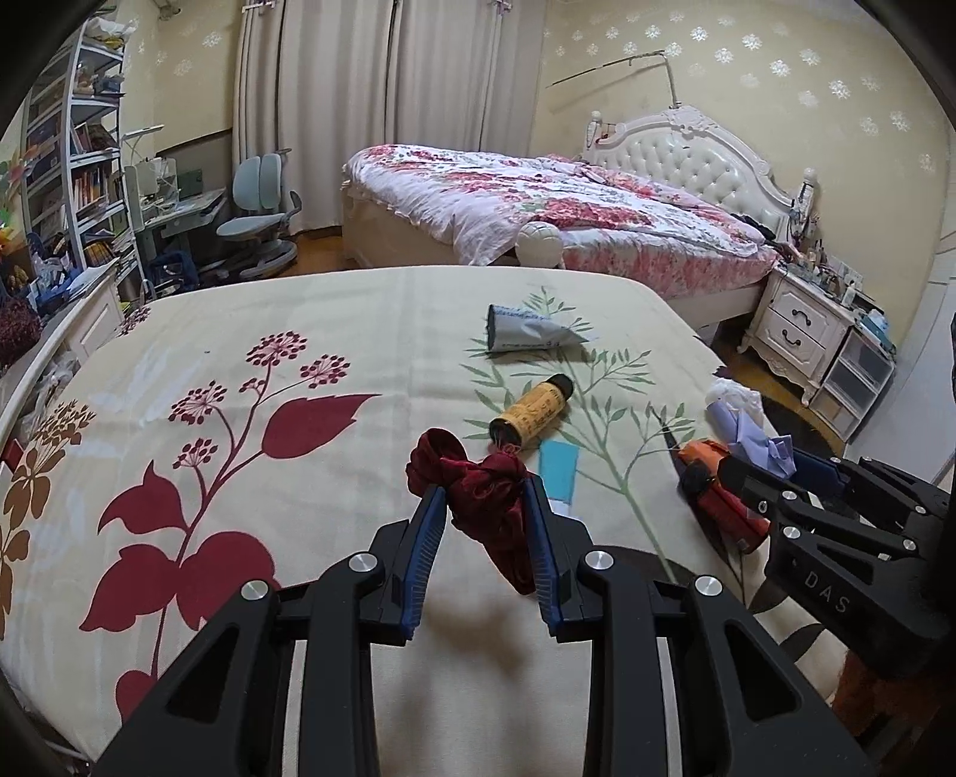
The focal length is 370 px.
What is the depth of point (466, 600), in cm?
14.8
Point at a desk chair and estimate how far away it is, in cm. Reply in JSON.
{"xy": [257, 222], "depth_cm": 173.1}
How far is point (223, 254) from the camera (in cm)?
201.5
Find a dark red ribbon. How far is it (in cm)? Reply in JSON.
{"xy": [484, 496], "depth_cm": 11.1}
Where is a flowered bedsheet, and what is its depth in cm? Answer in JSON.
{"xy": [299, 335], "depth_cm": 29.9}
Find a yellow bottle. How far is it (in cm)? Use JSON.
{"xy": [532, 413], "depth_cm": 21.5}
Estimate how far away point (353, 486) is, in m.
0.189
